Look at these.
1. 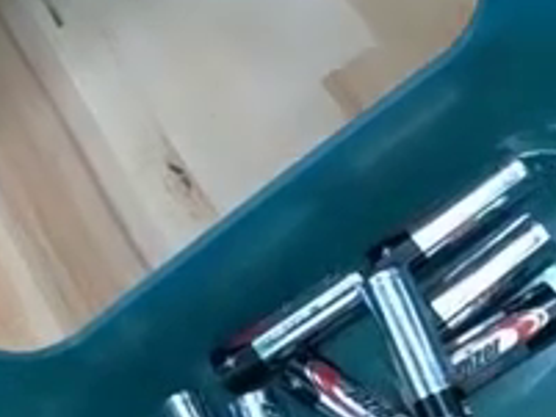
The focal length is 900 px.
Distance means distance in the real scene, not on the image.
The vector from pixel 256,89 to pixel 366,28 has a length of 38 mm.
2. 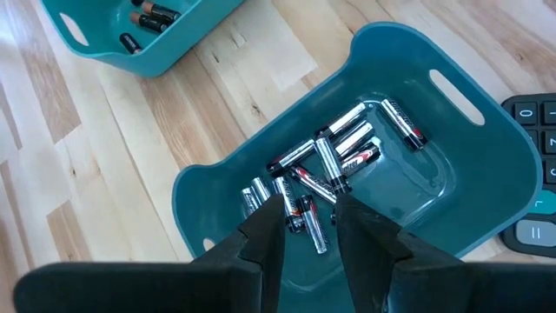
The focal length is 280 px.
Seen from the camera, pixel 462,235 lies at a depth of 164 mm.
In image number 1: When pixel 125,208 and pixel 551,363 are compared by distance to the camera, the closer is pixel 551,363.
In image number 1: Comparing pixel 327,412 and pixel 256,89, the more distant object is pixel 256,89.
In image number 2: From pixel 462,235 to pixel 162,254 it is 260 mm.
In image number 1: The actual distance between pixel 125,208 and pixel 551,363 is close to 137 mm.
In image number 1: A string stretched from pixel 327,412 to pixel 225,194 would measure 76 mm.
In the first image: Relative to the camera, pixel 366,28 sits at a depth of 284 mm.
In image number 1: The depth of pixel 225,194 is 279 mm.
